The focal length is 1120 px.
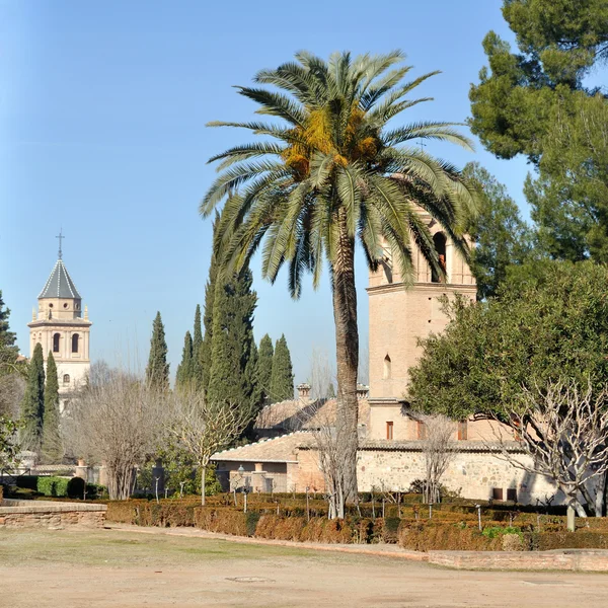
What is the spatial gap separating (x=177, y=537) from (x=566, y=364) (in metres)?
10.8

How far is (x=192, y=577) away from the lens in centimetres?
1709

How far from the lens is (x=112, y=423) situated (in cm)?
4491

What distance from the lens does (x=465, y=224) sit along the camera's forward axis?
3256cm

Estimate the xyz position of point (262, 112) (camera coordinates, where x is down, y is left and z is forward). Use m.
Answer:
(-4.51, 0.97, 26.42)

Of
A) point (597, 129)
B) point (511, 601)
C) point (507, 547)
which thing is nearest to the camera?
point (511, 601)

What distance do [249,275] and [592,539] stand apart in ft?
136

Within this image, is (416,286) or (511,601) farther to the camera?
(416,286)

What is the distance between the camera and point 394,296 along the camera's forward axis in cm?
4791

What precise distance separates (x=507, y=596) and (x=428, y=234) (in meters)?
12.3

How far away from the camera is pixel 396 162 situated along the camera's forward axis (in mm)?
26125

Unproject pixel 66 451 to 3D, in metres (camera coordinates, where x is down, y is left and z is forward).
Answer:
(9.54, 15.38, 72.38)

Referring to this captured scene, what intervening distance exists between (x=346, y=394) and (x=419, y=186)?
527 centimetres

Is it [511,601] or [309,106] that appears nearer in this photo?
[511,601]

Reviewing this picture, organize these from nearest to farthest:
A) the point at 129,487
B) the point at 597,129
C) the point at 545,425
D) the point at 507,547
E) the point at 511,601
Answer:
the point at 511,601
the point at 507,547
the point at 545,425
the point at 597,129
the point at 129,487

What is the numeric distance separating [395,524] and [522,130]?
15.2m

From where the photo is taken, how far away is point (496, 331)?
1177 inches

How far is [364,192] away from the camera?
25.7m

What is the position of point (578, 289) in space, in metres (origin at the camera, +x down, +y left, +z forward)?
(-0.38, -7.10, 28.95)

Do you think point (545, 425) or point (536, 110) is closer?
point (545, 425)

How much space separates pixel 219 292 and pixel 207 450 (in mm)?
22672

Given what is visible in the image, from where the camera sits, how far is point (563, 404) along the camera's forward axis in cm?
2959

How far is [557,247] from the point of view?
1240 inches
